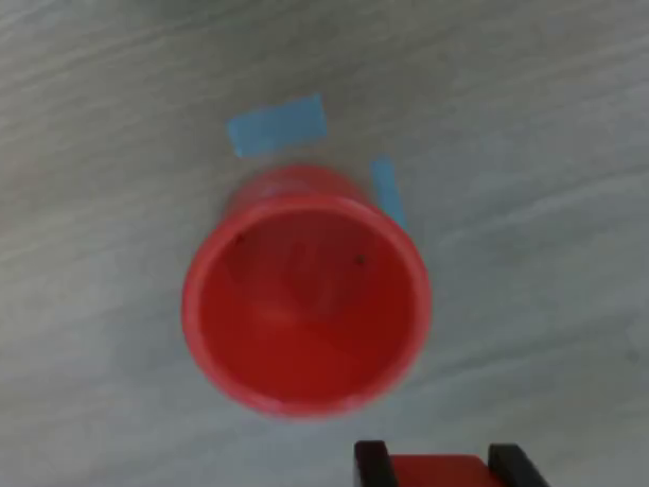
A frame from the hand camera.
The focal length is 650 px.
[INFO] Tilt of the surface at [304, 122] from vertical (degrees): 90°
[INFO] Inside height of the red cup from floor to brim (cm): 6.9cm
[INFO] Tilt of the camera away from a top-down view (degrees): 22°
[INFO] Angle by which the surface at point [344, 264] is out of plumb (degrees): 85°
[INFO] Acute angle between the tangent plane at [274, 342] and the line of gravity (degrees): 1°
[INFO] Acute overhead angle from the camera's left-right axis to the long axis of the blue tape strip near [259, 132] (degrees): 13°
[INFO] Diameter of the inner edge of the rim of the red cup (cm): 8.6cm
